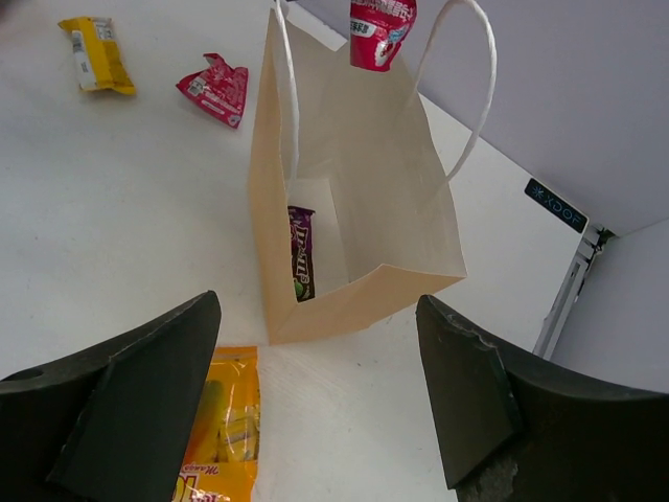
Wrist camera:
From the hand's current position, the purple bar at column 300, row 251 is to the left.
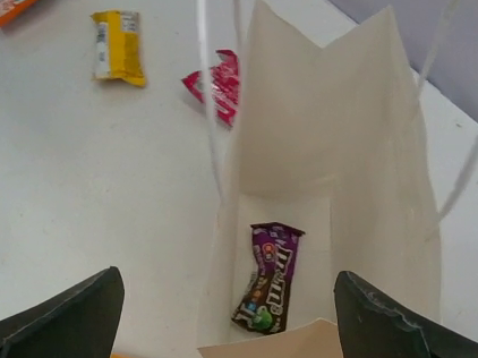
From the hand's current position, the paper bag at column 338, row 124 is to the right.
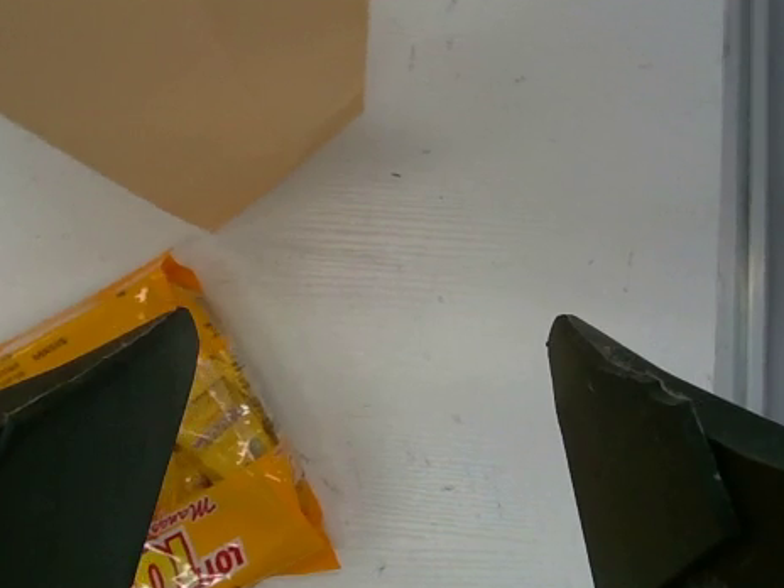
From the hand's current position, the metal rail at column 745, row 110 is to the right.
